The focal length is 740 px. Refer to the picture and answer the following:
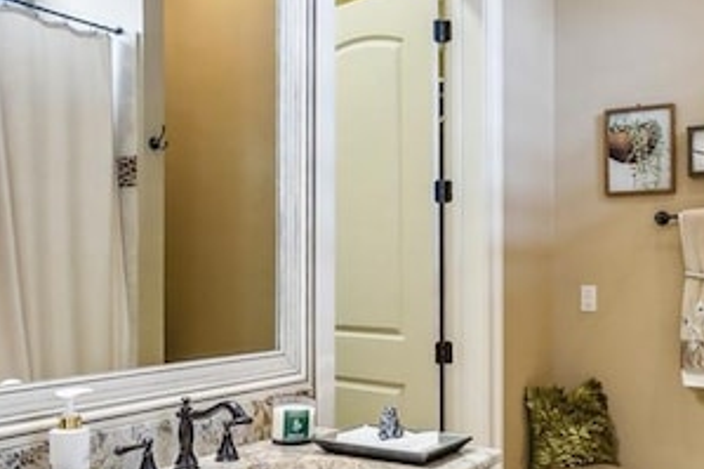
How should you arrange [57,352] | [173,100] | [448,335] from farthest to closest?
1. [448,335]
2. [173,100]
3. [57,352]

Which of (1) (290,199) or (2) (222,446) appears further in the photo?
(1) (290,199)

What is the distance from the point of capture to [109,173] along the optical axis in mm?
1556

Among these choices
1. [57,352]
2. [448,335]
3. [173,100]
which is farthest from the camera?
[448,335]

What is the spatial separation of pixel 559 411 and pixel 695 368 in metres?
0.57

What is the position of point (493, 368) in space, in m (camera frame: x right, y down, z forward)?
(0.54, 0.51, 2.75)

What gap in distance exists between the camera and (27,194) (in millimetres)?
1419

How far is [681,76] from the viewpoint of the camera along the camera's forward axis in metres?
2.90

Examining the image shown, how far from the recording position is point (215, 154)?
177cm

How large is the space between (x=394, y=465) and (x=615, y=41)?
230cm

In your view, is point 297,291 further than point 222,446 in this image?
Yes

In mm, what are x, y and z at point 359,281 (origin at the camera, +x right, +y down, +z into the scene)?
(41, 200, 3068)

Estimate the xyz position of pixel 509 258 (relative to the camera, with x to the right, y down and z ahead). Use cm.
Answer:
(64, 10, 290)

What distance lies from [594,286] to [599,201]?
1.19 ft

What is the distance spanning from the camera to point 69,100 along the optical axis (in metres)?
1.49

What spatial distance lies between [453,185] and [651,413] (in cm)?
125

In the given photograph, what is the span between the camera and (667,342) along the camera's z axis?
2.87 m

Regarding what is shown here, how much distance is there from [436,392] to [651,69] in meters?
1.59

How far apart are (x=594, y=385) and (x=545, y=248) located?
0.62 metres

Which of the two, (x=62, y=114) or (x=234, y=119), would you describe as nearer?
(x=62, y=114)

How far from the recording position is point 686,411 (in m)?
2.82

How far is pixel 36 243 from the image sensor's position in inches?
56.3

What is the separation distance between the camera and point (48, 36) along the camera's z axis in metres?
1.45
